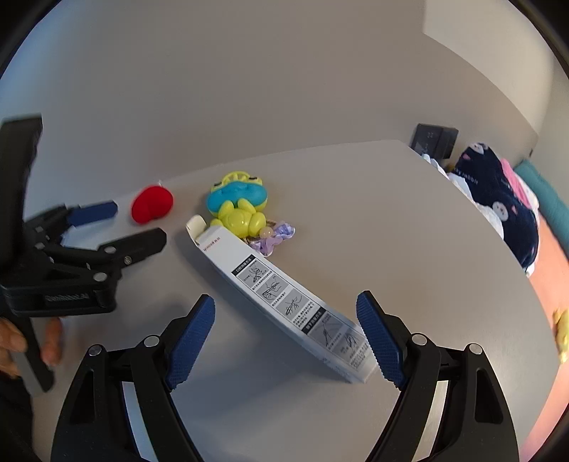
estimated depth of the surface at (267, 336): 5.3in.
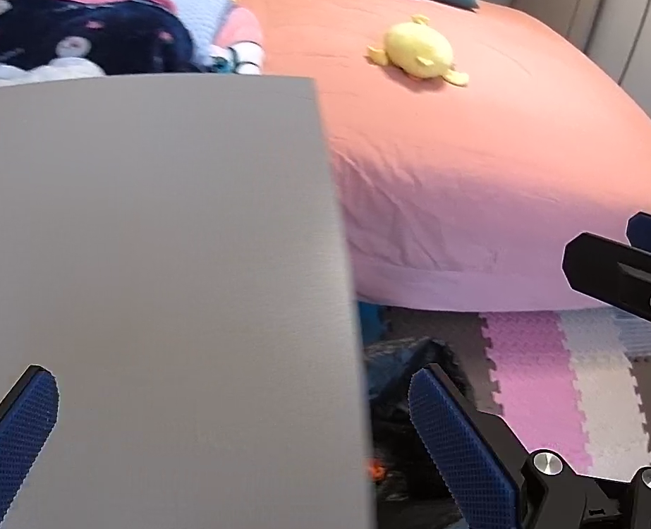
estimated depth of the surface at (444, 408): 3.8in.
